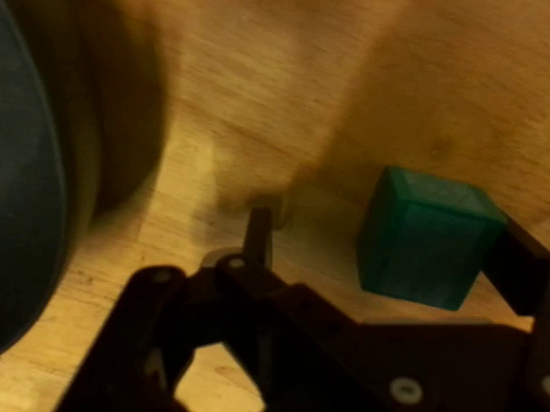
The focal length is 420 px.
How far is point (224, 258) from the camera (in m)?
0.119
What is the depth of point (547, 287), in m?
0.100
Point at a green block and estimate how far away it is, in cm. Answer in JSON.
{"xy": [435, 224], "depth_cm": 13.0}
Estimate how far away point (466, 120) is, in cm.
14.0
